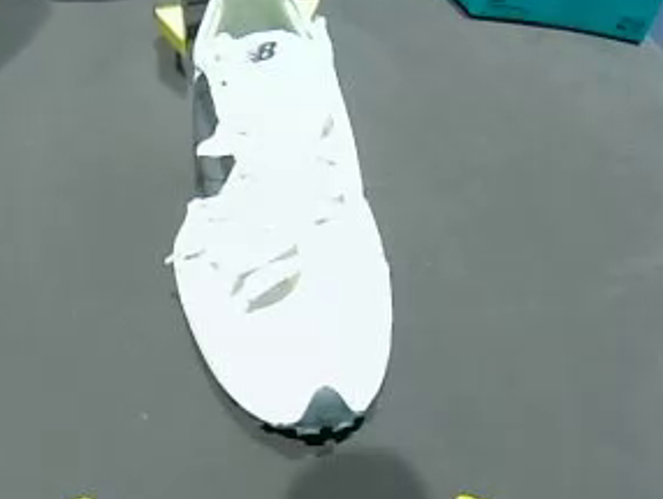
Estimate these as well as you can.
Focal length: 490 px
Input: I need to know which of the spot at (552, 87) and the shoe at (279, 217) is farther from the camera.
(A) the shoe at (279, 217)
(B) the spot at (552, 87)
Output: B
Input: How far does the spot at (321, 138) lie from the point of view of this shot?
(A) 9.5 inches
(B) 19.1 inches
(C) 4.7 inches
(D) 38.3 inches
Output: A
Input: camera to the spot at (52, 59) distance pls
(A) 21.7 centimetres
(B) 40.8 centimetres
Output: B
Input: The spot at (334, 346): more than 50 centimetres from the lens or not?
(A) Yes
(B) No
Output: B
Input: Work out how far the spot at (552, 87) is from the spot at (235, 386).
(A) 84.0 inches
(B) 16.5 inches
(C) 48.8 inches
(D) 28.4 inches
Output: B
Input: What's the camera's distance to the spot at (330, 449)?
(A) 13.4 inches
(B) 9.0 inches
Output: B
